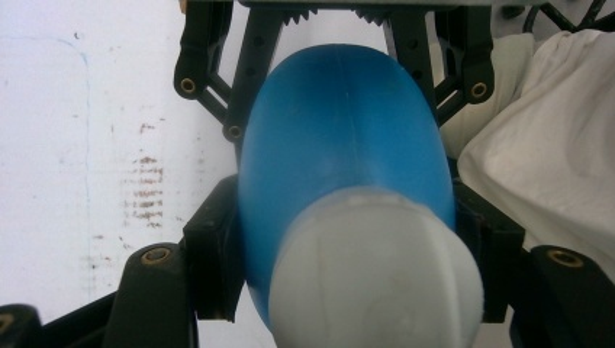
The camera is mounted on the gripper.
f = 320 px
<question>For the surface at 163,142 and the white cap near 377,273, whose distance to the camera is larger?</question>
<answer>the surface at 163,142</answer>
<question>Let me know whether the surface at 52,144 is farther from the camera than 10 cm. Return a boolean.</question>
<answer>true</answer>
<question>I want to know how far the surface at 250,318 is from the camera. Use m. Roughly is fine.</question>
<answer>0.32 m</answer>
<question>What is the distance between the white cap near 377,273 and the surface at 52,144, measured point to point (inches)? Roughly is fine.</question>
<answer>15 in</answer>
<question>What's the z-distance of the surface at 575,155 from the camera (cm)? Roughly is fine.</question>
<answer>34 cm</answer>
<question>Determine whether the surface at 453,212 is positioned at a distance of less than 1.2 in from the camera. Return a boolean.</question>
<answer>false</answer>
